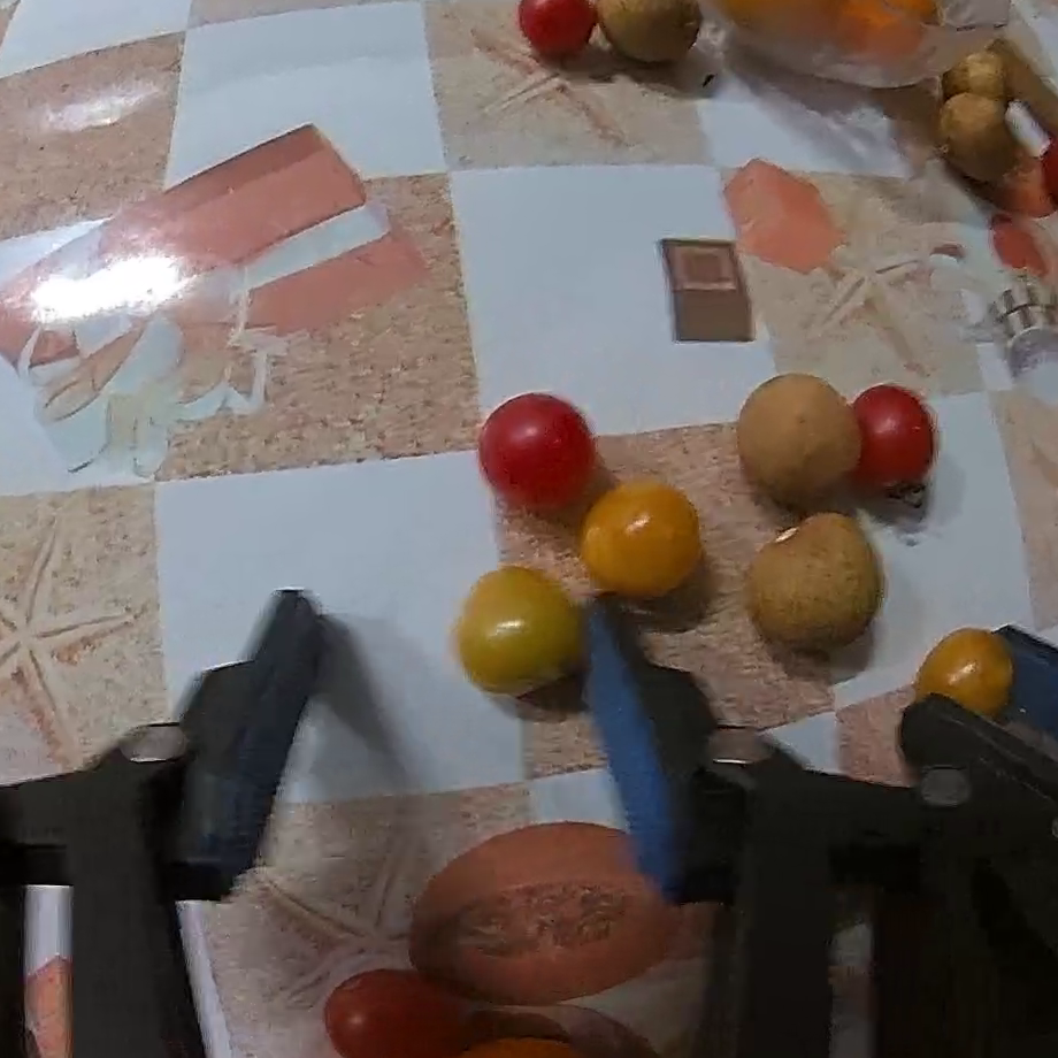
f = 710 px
For someone standing behind the camera and facing the same way, is the yellow cherry tomato located at <643, 546> to their right or left of the tan fruit located at <981, 147>? Left.
Where would you grab the tan fruit located at <981, 147>, its left or right side, to pull it in toward the middle of the image? Left.
If the gripper ignored the item closer to the image's bottom edge, which of the round tan-brown fruit located at <796, 427> or the tan fruit located at <981, 147> would it pick? The tan fruit.
